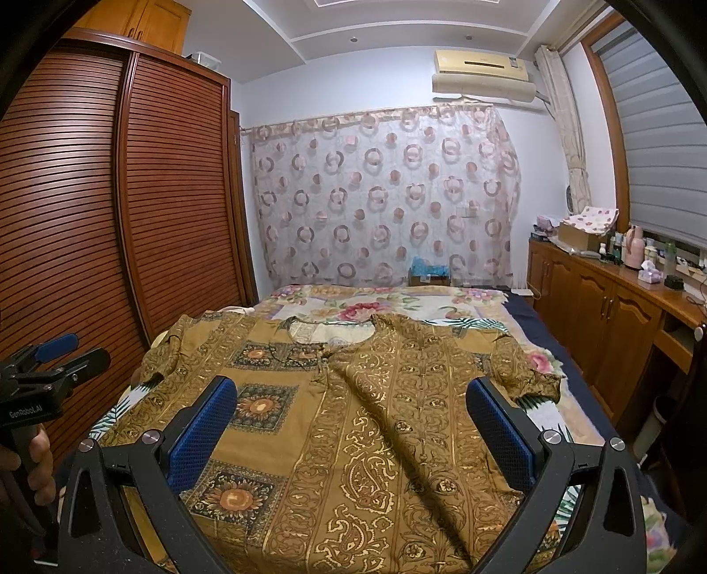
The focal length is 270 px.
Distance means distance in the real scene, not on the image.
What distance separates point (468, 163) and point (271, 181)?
5.359 feet

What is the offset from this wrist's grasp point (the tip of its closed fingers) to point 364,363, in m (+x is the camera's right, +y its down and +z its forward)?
(0.019, 0.060, 0.290)

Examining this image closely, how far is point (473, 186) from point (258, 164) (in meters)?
1.818

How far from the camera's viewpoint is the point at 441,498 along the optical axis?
0.605 feet

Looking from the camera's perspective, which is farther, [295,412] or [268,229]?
[268,229]

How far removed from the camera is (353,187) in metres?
2.052

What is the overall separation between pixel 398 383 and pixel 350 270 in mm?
1945

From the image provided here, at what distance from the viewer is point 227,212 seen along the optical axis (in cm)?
132.8

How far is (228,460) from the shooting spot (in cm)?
25.6

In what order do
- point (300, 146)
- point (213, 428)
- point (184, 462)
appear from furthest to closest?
point (300, 146) > point (213, 428) > point (184, 462)

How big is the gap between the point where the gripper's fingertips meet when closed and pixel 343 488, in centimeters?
17.7

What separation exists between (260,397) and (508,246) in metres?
2.127

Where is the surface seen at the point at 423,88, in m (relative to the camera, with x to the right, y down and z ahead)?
(0.573, -1.684, 1.643)

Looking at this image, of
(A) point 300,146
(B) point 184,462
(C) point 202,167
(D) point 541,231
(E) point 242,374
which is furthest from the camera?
(A) point 300,146

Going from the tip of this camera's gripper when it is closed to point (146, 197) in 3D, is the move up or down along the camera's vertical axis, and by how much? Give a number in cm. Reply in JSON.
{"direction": "up", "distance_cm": 43.9}

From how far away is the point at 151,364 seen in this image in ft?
1.345

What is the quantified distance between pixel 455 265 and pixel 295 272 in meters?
1.357

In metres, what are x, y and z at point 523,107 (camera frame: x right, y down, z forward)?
(1.400, -1.578, 1.486)

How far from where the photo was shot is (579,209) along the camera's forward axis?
1386 mm

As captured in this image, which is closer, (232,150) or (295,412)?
(295,412)

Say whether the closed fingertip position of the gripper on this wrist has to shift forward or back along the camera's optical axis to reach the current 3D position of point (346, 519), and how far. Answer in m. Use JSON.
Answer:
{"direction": "forward", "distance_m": 0.061}

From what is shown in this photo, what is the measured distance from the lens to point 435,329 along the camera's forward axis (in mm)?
494

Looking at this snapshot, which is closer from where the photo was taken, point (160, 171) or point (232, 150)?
point (160, 171)

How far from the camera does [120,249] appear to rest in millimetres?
719

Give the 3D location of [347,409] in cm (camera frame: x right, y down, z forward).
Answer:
(-0.5, 14.1, 34.0)

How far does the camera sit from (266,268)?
2.463 metres

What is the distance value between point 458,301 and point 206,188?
1368mm
